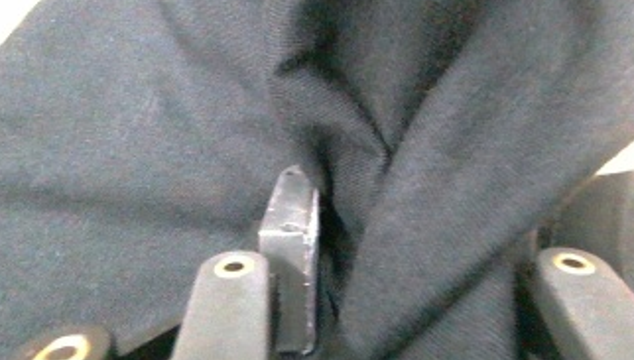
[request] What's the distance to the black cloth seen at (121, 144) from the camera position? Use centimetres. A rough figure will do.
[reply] Looks like 10 cm.
